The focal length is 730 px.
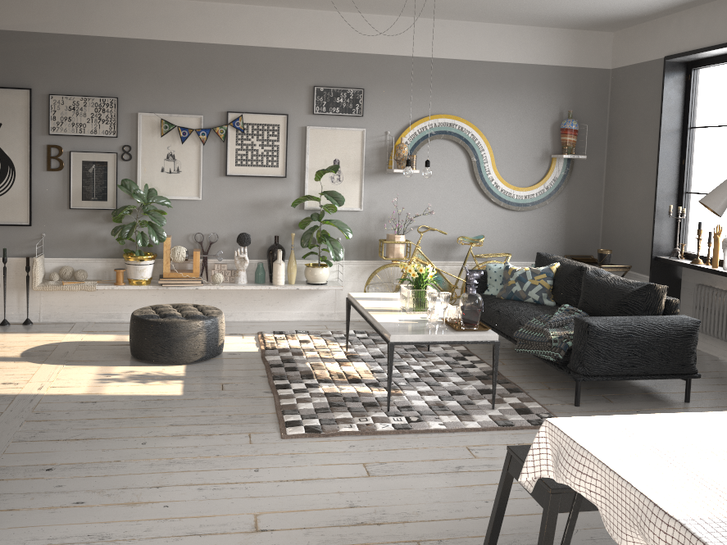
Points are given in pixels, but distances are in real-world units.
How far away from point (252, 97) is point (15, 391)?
3361 millimetres

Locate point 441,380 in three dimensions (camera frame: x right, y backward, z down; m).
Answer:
(0.56, -5.33, 0.78)

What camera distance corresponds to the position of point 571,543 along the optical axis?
316 cm

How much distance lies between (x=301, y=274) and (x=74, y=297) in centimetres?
211

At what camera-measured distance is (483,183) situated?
288 inches

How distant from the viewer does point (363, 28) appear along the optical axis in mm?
6856

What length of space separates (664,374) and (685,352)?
0.67 feet

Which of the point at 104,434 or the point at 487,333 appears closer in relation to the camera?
the point at 104,434

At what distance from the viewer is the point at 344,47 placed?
685 cm

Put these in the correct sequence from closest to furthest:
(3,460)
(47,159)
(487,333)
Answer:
(3,460) < (487,333) < (47,159)

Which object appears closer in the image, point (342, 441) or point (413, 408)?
point (342, 441)

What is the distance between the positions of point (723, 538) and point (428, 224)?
576 centimetres

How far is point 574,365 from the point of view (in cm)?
492

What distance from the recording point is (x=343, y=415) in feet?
14.8

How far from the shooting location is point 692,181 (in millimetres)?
6757

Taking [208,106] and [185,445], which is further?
[208,106]

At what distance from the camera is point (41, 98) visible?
6.37 m

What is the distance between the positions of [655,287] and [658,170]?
1.93 m

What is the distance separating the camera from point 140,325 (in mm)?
5469

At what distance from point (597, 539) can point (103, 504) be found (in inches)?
85.4

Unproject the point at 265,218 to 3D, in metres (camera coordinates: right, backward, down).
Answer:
(-0.94, -6.95, -0.52)

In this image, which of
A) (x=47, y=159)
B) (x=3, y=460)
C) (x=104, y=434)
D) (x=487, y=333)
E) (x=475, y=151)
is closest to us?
(x=3, y=460)

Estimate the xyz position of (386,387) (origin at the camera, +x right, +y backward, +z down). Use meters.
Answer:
(0.16, -5.10, 0.79)
